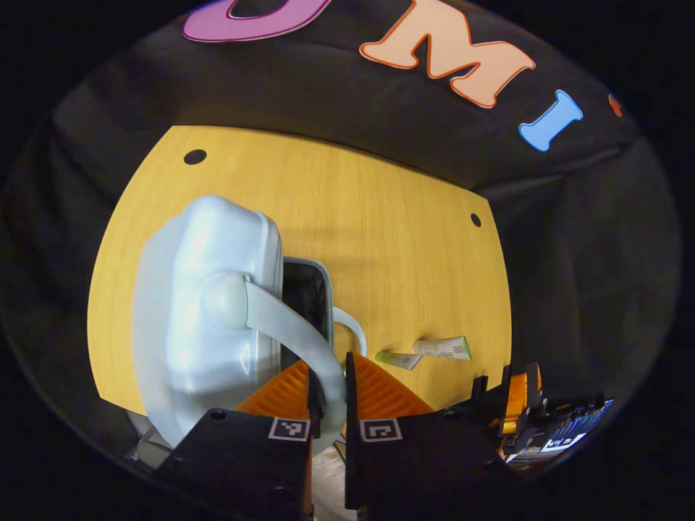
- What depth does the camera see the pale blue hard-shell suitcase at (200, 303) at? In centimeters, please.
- about 11.0 centimeters
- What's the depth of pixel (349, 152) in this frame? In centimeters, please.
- about 52.2 centimeters
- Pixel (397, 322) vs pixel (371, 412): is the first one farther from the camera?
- yes
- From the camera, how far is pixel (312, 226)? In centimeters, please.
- about 42.0 centimeters
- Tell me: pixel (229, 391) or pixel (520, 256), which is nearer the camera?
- pixel (229, 391)
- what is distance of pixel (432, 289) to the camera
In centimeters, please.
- about 49.1 centimeters
